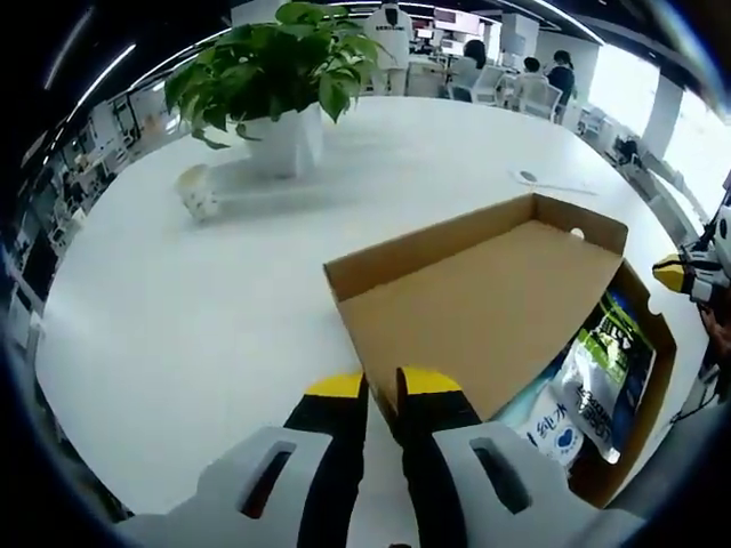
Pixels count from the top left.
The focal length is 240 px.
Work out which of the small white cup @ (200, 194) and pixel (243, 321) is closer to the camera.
Pixel (243, 321), by the look of it.
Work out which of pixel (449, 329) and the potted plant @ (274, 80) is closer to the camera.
Pixel (449, 329), by the look of it.
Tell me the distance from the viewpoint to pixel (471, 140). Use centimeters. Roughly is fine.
About 50 centimeters from the camera.
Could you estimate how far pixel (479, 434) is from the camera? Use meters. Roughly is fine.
About 0.06 meters from the camera.
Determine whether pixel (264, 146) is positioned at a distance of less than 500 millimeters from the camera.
Yep
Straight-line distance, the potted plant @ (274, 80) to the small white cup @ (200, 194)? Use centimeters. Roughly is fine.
I'd say 21 centimeters.
